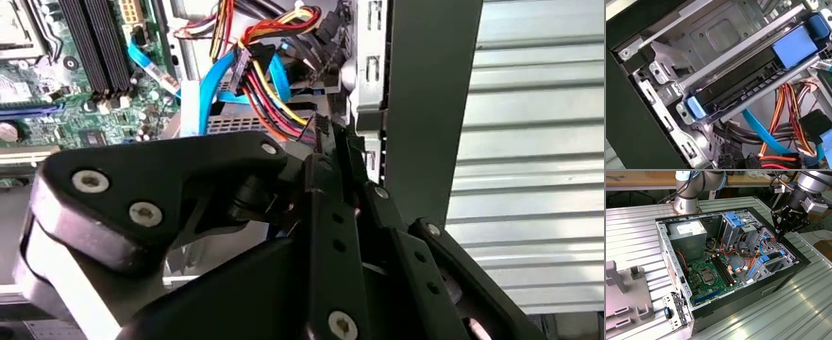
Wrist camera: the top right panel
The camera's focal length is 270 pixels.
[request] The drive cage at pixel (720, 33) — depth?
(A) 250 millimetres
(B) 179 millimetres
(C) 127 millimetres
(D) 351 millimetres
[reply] (D)
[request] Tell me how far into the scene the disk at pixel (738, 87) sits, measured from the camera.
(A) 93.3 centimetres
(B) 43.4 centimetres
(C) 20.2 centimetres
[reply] (C)
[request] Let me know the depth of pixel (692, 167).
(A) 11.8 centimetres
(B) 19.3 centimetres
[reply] (B)
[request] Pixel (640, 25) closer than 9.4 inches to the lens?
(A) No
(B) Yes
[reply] (B)
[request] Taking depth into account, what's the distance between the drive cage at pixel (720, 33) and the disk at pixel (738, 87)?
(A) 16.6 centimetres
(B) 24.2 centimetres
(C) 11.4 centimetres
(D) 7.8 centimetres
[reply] (A)
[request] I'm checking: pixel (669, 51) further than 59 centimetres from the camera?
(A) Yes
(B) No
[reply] (B)
